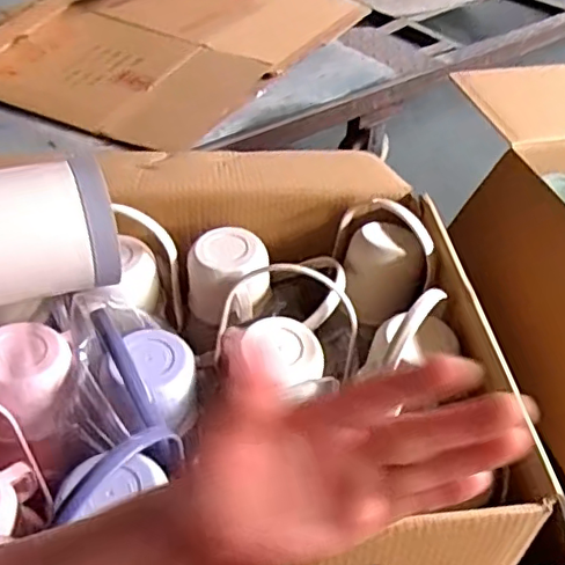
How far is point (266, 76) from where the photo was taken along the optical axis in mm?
1289

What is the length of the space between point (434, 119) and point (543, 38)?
13.98 inches

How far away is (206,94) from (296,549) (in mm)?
1054

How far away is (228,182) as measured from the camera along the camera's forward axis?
0.810 m

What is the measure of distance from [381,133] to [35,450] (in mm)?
1075

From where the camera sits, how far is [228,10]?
1606mm

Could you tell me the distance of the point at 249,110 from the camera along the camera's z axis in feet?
4.053

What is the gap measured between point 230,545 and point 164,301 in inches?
21.05

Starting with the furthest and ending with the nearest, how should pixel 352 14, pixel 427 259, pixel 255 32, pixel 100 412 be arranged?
pixel 352 14, pixel 255 32, pixel 427 259, pixel 100 412

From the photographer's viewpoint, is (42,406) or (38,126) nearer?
(42,406)

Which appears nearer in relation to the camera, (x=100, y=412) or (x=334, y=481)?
(x=334, y=481)

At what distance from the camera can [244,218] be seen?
830mm

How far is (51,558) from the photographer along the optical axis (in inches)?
12.27

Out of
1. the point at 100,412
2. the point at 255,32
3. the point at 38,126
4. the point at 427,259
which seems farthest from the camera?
the point at 255,32

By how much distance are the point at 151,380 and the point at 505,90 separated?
2.518 feet

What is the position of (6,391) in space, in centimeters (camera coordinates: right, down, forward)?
(-26.3, 10.4, 64.3)

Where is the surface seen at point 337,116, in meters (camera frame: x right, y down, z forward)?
(0.113, -0.340, 1.316)

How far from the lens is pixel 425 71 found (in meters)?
1.430

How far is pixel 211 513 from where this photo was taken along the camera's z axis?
0.287m

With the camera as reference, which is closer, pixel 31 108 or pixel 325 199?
pixel 325 199

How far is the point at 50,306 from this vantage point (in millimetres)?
777

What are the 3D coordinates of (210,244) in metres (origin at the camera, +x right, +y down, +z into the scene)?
(-0.085, -0.045, 0.780)

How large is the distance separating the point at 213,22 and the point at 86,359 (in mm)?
1051
